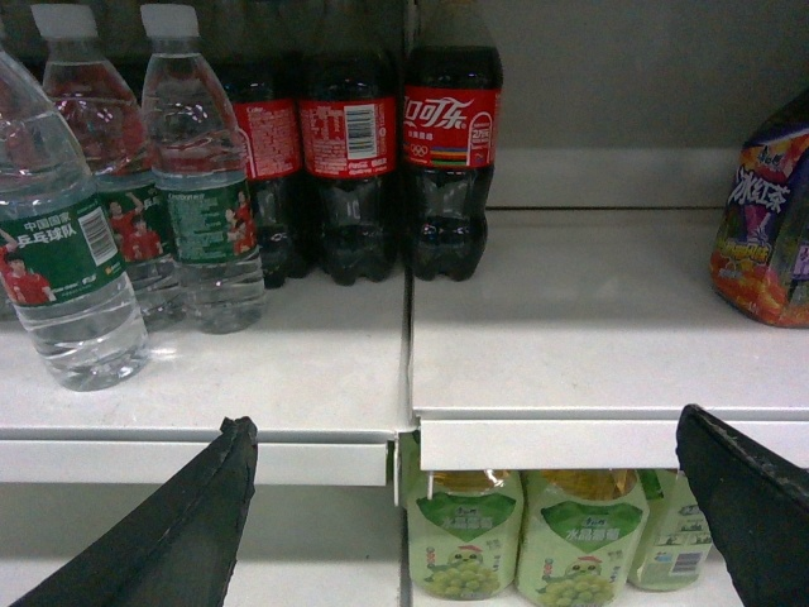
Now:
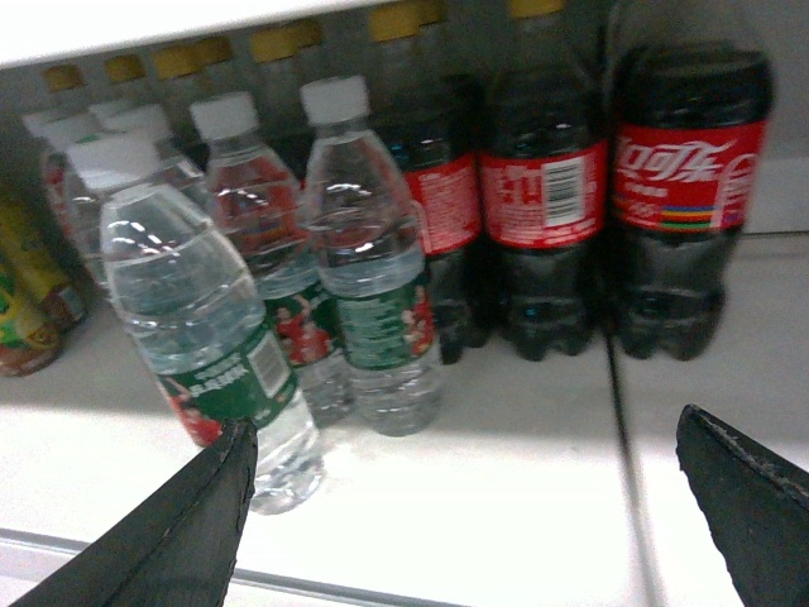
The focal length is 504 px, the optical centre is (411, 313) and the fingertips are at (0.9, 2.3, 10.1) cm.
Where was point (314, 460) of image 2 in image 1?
[140, 348]
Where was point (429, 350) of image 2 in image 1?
[250, 254]
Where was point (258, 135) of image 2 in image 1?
[98, 48]
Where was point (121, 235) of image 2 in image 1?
out of view
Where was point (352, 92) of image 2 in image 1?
[185, 16]
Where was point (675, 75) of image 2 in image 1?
[437, 51]
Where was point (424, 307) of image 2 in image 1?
[245, 212]
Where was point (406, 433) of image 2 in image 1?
[229, 331]
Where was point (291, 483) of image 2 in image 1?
[115, 363]
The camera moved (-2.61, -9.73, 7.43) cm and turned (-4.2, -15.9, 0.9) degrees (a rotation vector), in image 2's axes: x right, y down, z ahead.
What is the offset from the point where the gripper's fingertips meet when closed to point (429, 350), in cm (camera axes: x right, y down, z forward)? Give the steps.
Same point in image 1: (250, 254)
Lens distortion: small
Corrected for the turn = (250, 254) rotated by (4.2, 15.9, -0.9) degrees = (393, 221)
Disparity in y = 221 - 350 = -129 px
Pixels from centre = 221 - 313 = -92 px
Depth = (focal length * move down - pixels from centre * move ahead) / disparity = (504 * (-9.73) - (-92) * 7.43) / (-129) = (-4903.92 - (-683.56)) / (-129) = -4220.36 / (-129) = 32.7 cm
Right of the camera = (x - centre x) * depth / focal length = (429 - 411) * 32.7 / 504 = 1.2 cm
Down from the camera = (y - centre y) * depth / focal length = (350 - 313) * 32.7 / 504 = 2.4 cm
Offset = (right, down, depth) - fingertips = (1.2, 2.4, 32.7) - (0.9, 2.3, 10.1) = (0.3, 0.1, 22.6) cm
Would the fingertips close on that exact spot? no
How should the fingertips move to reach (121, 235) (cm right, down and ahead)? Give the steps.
Same point in image 1: out of view, so can't triangulate
Estimated depth: about 21.7 cm
Right of the camera = (x - centre x) * depth / focal length = (121 - 411) * 21.7 / 504 = -12.5 cm
Down from the camera = (y - centre y) * depth / focal length = (235 - 313) * 21.7 / 504 = -3.4 cm
Offset = (right, down, depth) - fingertips = (-12.5, -3.4, 21.7) - (0.9, 2.3, 10.1) = (-13.4, -5.7, 11.6) cm
Would the fingertips close on that exact spot? no
